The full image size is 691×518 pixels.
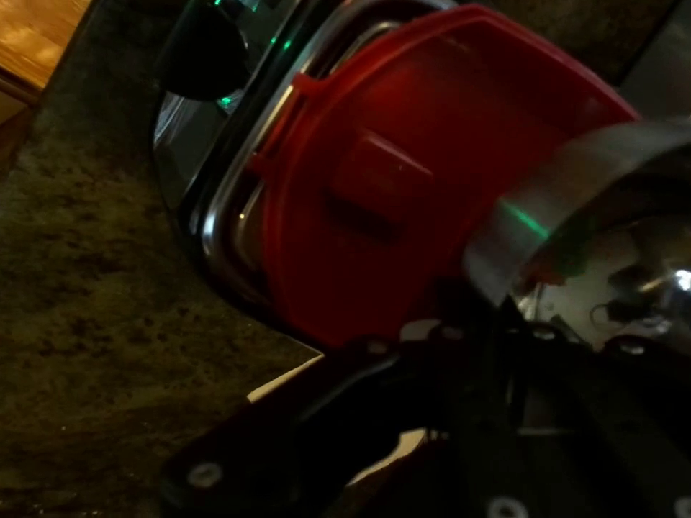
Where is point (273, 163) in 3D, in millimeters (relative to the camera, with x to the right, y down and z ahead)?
(-23, -31, 170)

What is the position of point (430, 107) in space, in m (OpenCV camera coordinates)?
(0.029, -0.051, 0.176)

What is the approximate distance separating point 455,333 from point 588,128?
0.11m

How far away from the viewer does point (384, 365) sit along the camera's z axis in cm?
11.5

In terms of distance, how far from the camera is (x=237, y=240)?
7.44 inches

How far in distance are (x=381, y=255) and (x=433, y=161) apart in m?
0.04

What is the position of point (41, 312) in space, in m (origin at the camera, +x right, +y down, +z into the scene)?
(-0.209, 0.037, 0.375)

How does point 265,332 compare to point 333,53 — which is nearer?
point 333,53

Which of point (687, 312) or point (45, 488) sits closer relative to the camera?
point (687, 312)

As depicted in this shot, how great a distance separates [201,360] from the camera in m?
0.42

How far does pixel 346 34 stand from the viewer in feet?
0.55

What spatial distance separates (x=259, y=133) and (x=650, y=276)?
0.14m

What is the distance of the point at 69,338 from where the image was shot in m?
0.39

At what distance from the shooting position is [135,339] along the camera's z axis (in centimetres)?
40.2

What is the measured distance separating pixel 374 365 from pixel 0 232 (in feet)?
1.07

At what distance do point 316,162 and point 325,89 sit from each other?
22 mm

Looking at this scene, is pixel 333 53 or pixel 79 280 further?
pixel 79 280

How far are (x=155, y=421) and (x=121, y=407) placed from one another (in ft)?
0.10

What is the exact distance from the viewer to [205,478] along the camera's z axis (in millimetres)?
84

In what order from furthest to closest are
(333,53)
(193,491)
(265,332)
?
(265,332) > (333,53) > (193,491)

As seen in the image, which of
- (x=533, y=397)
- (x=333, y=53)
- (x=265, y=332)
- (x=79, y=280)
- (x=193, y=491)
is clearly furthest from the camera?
(x=265, y=332)

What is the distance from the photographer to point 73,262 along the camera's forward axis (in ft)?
1.20

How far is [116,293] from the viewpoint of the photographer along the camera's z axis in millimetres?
383
